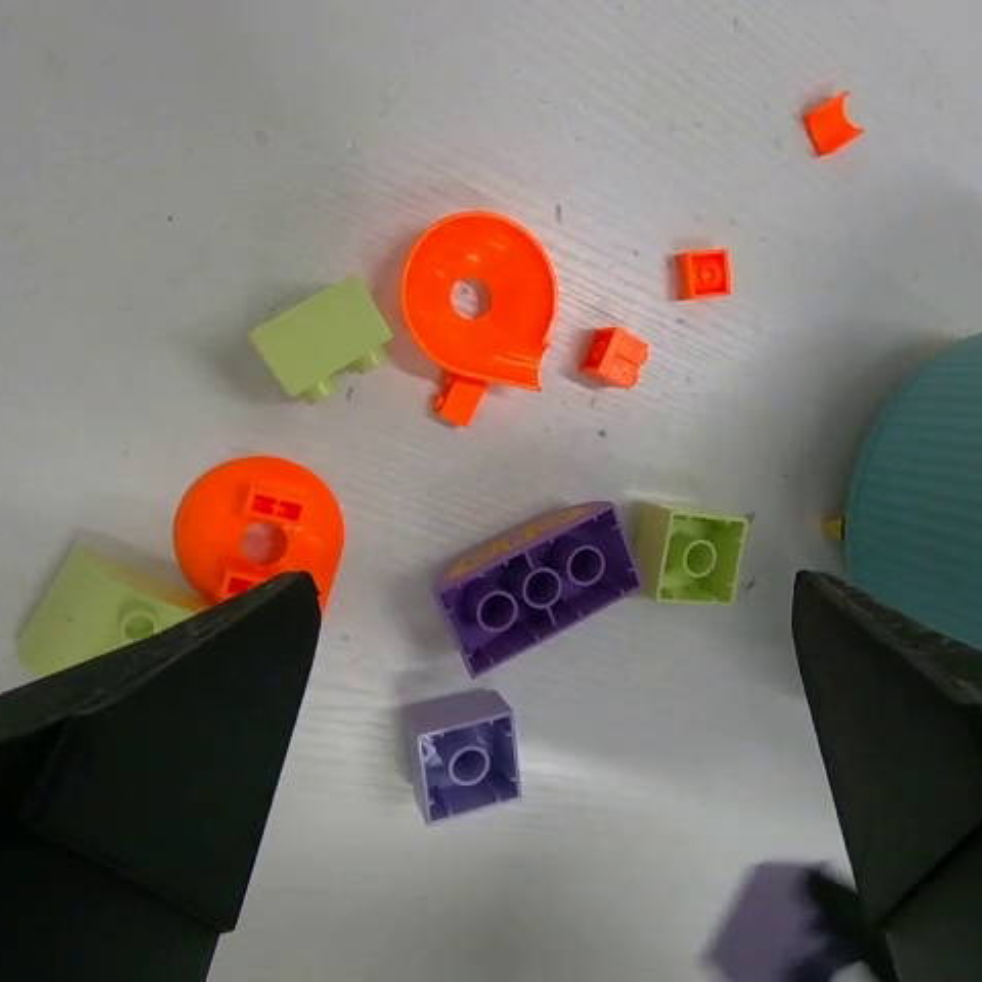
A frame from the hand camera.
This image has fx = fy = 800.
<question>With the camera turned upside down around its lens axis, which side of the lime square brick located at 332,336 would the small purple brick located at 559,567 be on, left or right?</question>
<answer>Left.</answer>
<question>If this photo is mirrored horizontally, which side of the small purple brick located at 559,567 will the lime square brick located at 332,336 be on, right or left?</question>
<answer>Right.</answer>
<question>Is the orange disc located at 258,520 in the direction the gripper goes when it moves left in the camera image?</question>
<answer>Yes.</answer>
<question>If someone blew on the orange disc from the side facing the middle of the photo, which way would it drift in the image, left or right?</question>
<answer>Left.</answer>
